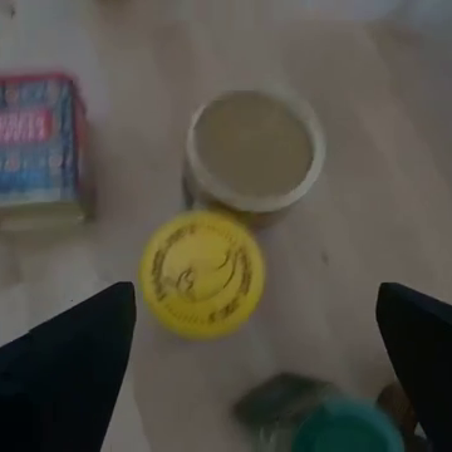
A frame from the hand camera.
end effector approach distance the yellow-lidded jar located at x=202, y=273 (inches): 1.6
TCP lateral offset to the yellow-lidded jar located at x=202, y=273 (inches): left 0.6
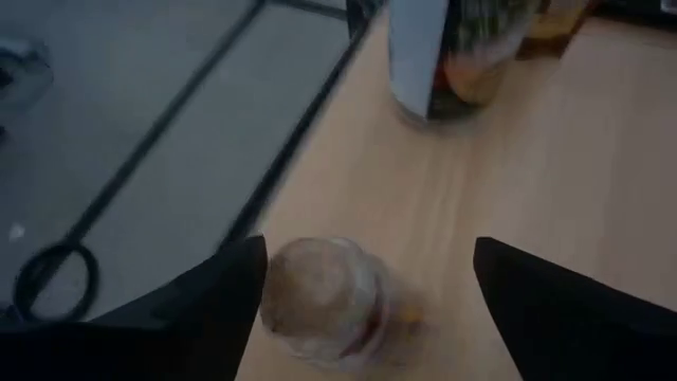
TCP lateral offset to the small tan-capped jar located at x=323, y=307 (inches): left 0.6
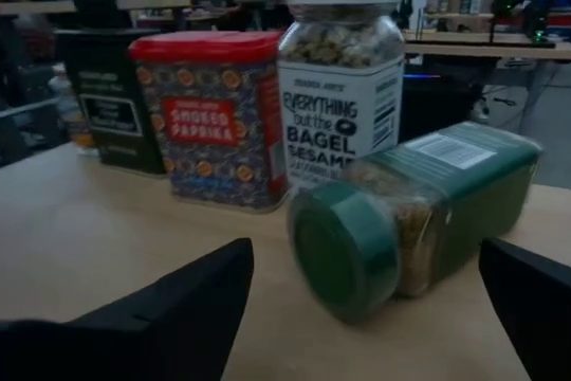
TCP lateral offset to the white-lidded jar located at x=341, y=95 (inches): left 0.3
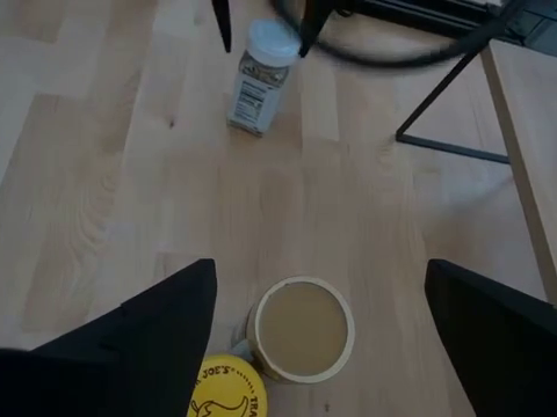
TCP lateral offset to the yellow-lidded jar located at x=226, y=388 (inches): left 1.5
